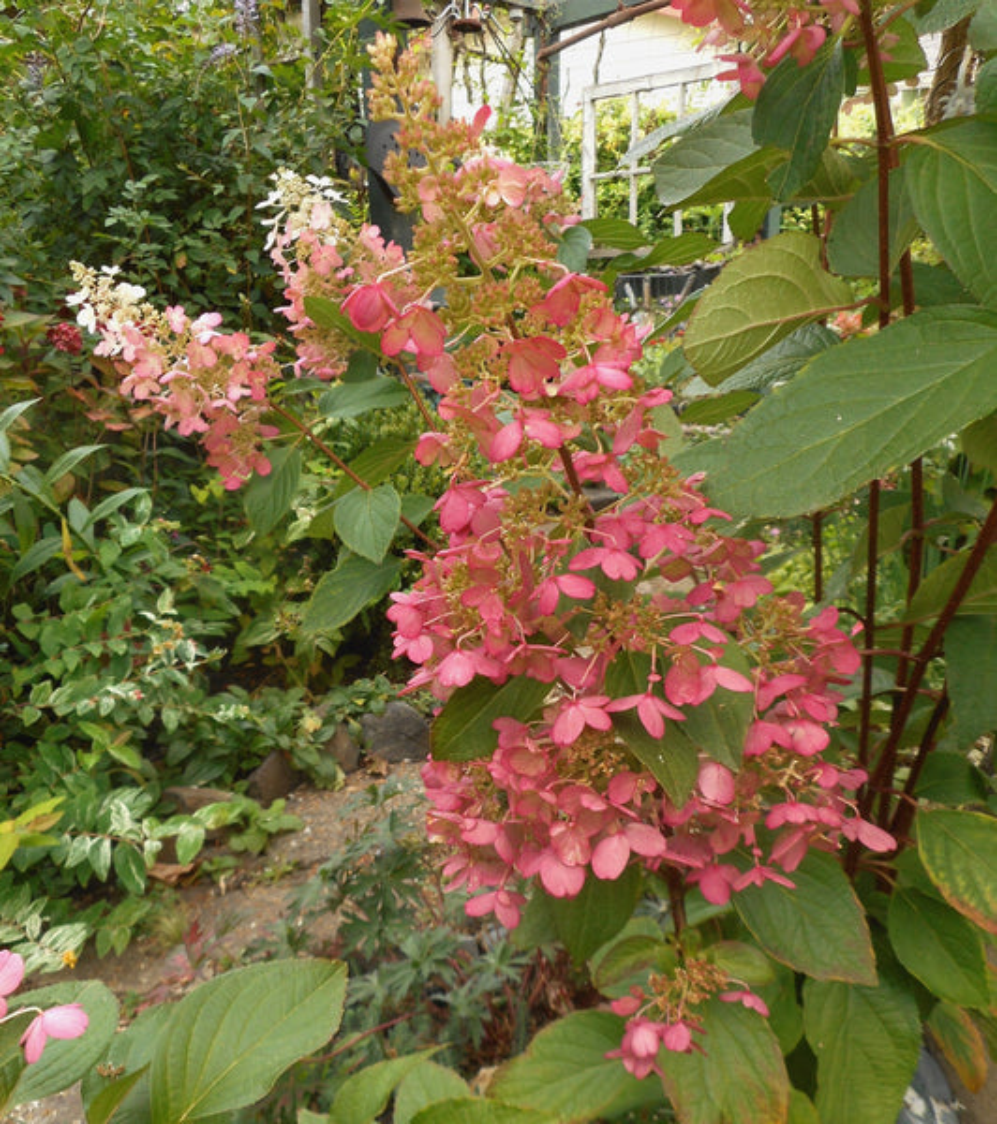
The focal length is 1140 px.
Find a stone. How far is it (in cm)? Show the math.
Pixel: (396, 733)
Edge pixels: (360, 724), (428, 740)
Size in the image = sqrt((428 - 360)**2 + (740 - 724)**2) = 70 px
Real size ~ 12.7 cm
Depth = focal length * real size / size in the image = 1140 * 12.7 / 70 = 206.8 cm
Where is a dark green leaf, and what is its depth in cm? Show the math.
Pixel: (574, 1072)
Edge pixels: (497, 1074), (653, 1081)
Size in the image = sqrt((653 - 497)**2 + (1081 - 1074)**2) = 156 px
Real size ~ 10.8 cm
Depth = focal length * real size / size in the image = 1140 * 10.8 / 156 = 78.9 cm
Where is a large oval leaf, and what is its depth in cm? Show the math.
Pixel: (761, 304)
Edge pixels: (688, 358), (819, 257)
Size in the image = sqrt((819 - 688)**2 + (358 - 257)**2) = 165 px
Real size ~ 9.5 cm
Depth = focal length * real size / size in the image = 1140 * 9.5 / 165 = 65.6 cm
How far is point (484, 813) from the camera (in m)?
0.699
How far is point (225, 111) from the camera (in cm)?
248.2
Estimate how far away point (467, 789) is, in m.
0.710
